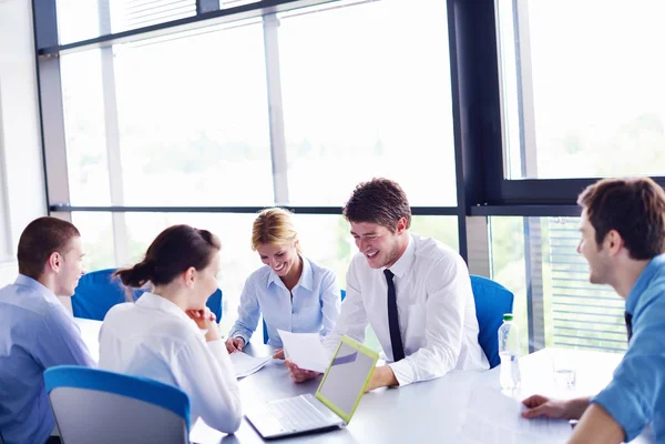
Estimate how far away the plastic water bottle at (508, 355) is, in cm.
243.6
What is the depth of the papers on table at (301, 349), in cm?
253.5
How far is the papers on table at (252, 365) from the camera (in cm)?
282.0
